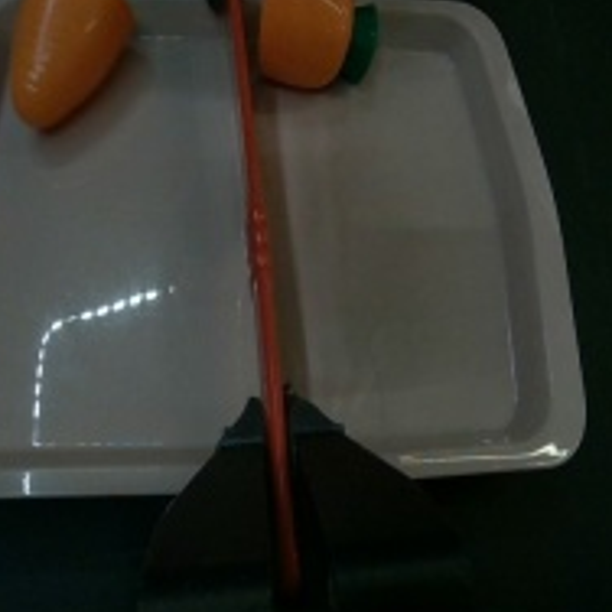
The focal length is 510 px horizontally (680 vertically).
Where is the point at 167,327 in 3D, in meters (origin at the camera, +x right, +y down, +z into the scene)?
(-0.051, 0.006, 0.184)

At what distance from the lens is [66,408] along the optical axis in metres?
0.17

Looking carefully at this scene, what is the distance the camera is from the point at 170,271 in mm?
189

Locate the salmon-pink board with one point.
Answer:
(47, 320)

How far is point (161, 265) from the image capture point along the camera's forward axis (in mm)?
189

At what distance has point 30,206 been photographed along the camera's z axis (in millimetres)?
188

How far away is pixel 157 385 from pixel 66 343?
3.5 cm

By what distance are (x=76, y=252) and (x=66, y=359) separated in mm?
31

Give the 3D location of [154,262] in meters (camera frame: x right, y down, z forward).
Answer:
(-0.057, -0.012, 0.189)

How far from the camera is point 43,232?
187mm

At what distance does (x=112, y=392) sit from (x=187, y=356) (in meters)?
0.03

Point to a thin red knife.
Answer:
(255, 222)

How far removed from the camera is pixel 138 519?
0.16m

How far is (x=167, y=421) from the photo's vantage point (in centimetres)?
17.4

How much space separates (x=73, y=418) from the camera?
170mm
